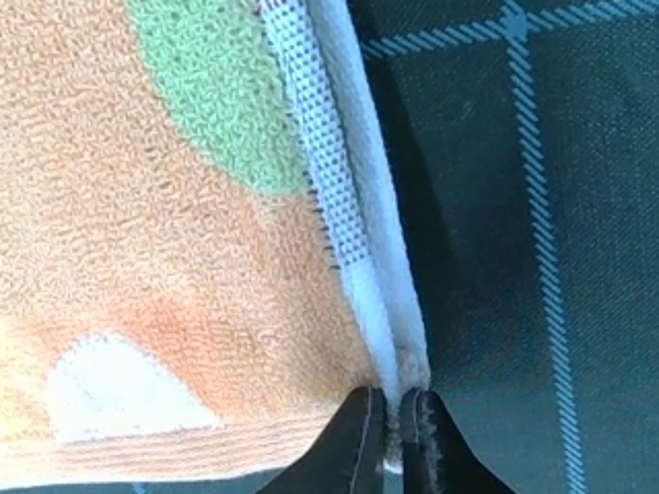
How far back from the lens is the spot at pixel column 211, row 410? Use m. 0.172 meters
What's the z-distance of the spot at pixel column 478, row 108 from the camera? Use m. 0.127 meters
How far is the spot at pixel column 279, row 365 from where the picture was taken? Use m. 0.159 meters
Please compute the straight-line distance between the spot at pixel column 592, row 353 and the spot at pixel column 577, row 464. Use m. 0.026 meters
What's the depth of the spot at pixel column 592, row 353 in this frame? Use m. 0.140 meters
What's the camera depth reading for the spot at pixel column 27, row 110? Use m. 0.152 meters
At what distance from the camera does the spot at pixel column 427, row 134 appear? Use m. 0.132 meters
